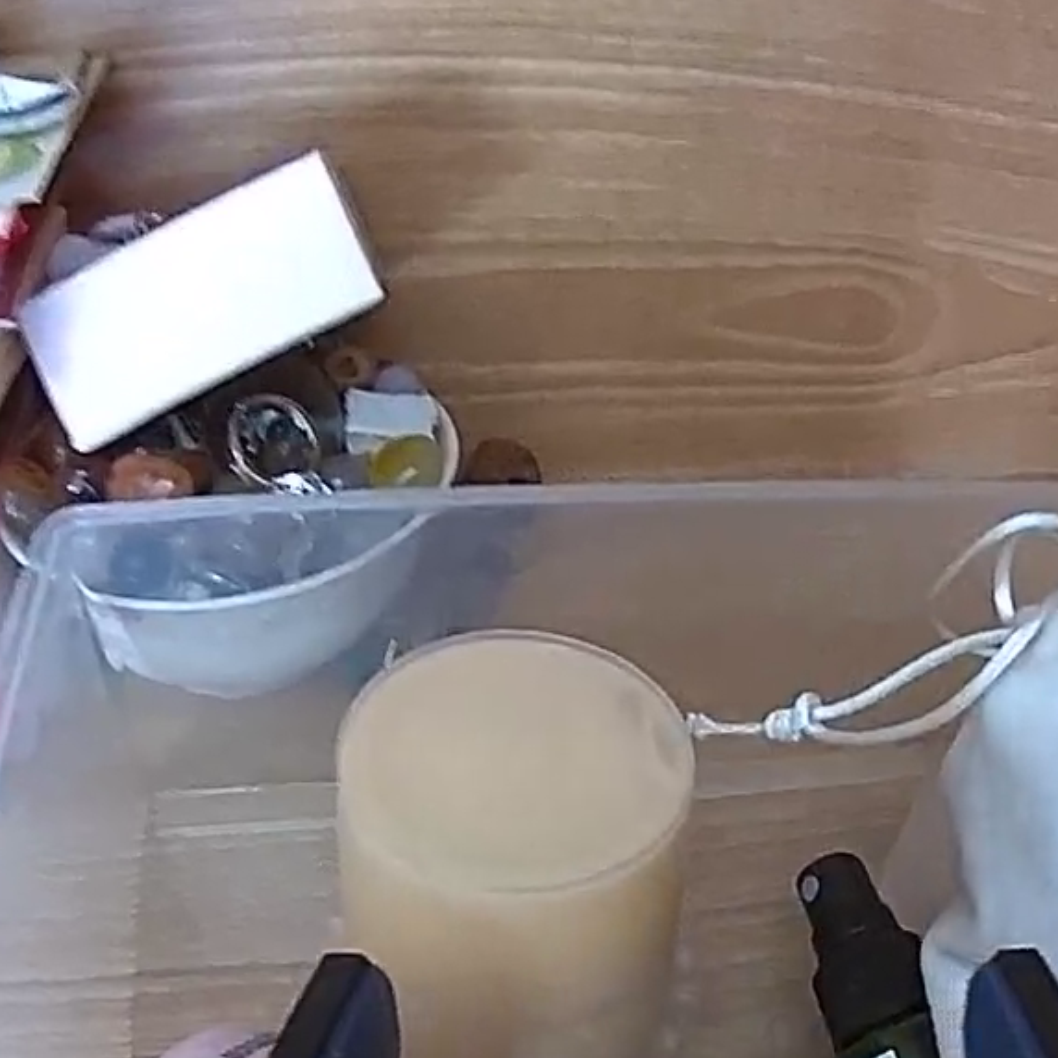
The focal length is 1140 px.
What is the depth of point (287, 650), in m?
0.220
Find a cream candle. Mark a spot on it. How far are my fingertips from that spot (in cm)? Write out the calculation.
Where the fingertips would meet: pixel (684, 984), depth ≈ 13.1 cm
Cream candle: pixel (516, 779), depth ≈ 16.2 cm
Ahead = object depth − fingertip depth = 16.2 − 13.1 = 3.1 cm
Right of the fingertips ≈ -2.4 cm
Down from the fingertips ≈ -2.2 cm
Distance = √(ahead² + right² + down²) = √(3.1² + (-2.4)² + (-2.2)²) = 4.5 cm
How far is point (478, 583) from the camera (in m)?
0.217
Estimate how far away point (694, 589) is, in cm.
22.9
